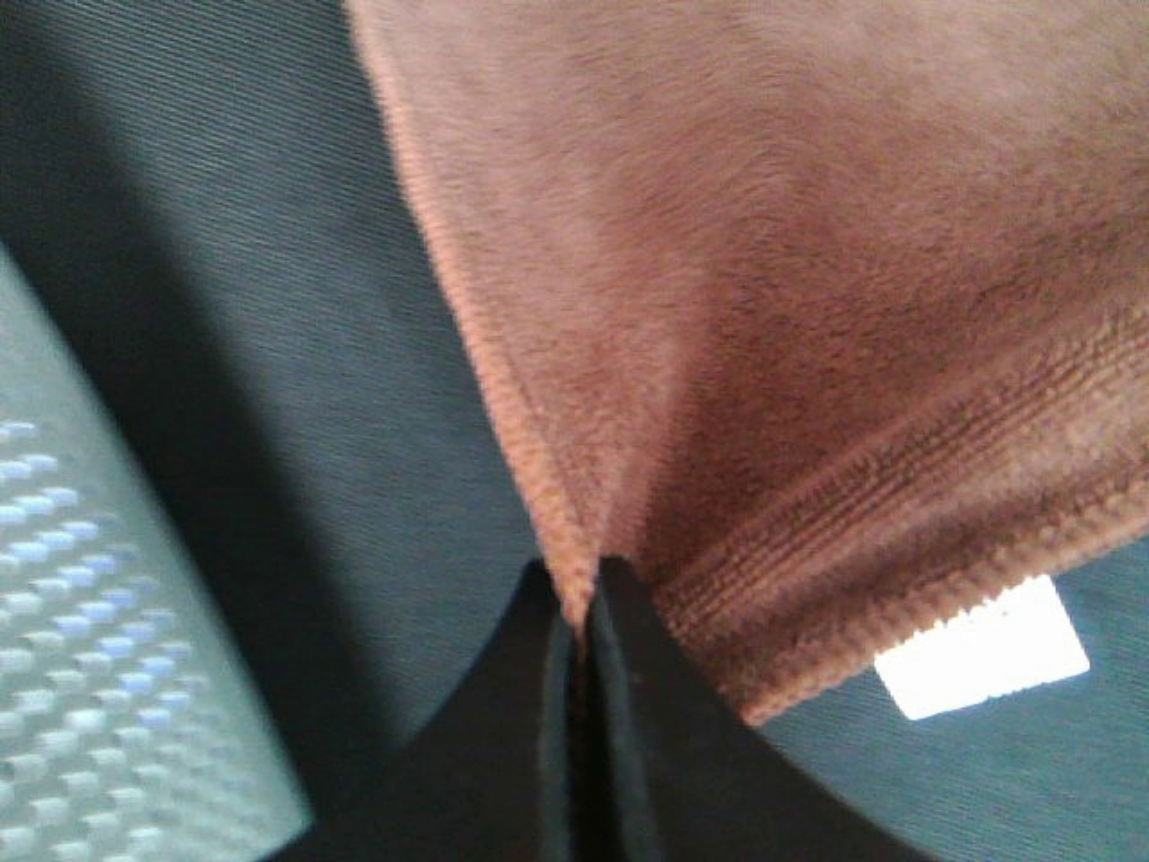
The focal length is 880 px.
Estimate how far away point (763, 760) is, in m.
0.073
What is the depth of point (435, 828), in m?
0.062
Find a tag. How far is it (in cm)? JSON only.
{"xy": [982, 650], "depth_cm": 25.9}
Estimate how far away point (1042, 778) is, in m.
0.263
